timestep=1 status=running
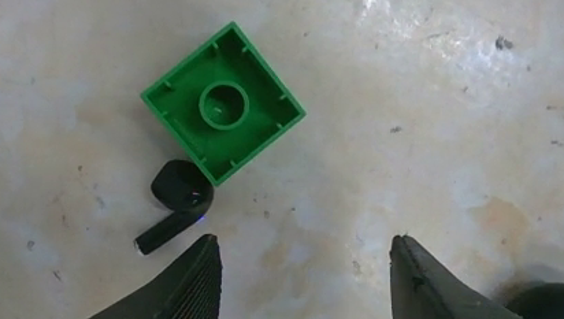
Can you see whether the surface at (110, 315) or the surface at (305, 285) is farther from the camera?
surface at (305, 285)
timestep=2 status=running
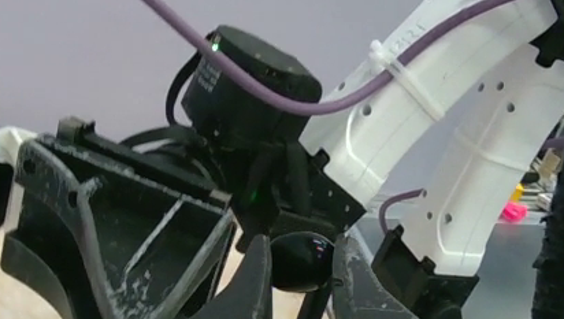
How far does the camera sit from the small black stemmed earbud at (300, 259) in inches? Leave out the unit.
5.4
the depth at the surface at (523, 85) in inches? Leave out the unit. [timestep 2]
16.6
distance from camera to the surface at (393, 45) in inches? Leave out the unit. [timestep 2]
15.3
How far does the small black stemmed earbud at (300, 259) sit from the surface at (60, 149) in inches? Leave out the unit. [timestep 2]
6.7
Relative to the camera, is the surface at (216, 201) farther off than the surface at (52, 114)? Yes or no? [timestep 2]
no
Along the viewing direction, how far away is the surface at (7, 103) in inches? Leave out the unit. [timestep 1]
7.0
